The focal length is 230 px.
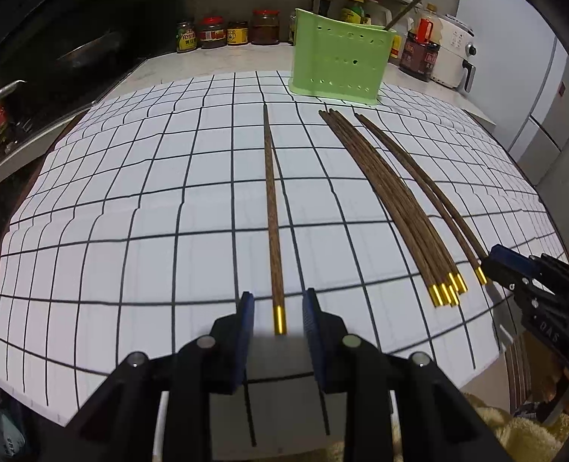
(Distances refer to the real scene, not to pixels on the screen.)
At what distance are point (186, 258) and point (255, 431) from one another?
0.11 metres

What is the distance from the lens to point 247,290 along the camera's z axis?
13.3 cm

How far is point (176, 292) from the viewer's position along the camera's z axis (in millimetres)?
127

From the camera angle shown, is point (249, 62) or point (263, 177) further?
point (249, 62)

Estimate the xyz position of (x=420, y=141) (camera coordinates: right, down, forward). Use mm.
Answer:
(187, -125, 263)

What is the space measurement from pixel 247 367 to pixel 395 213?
15.5cm

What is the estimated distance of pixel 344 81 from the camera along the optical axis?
0.28 metres

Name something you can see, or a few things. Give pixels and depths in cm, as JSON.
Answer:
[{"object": "gridded sheet", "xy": [127, 223], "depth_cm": 14.9}]

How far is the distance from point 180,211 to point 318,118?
0.20 meters

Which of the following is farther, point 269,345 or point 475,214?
point 475,214

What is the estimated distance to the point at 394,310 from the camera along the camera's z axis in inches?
5.18

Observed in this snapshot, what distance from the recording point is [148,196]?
0.17 m

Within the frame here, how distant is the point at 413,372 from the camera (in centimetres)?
5.7

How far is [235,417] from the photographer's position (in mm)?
90

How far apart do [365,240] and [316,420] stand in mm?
123

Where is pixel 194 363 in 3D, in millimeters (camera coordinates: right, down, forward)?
(-29, 42, 61)

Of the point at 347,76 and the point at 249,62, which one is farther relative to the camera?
the point at 249,62

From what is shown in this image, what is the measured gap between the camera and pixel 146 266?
0.435 ft
